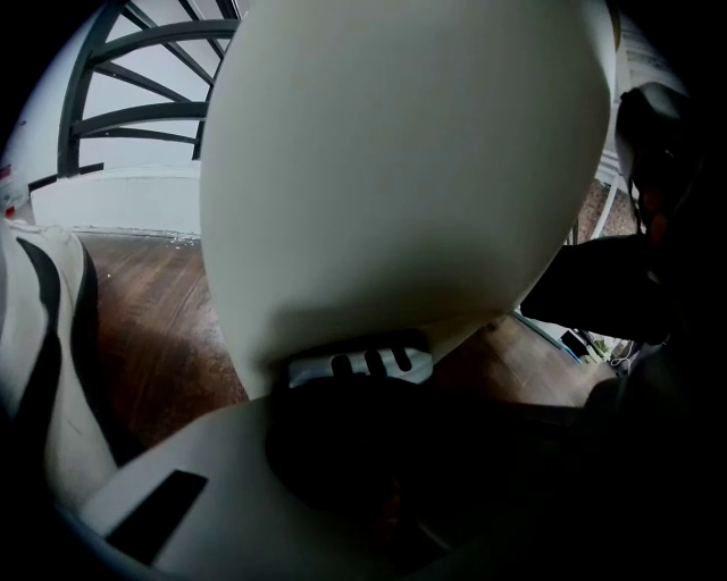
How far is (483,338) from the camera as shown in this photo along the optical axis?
1.071ft

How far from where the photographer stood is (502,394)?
0.675 ft

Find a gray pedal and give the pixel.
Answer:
[357,367]
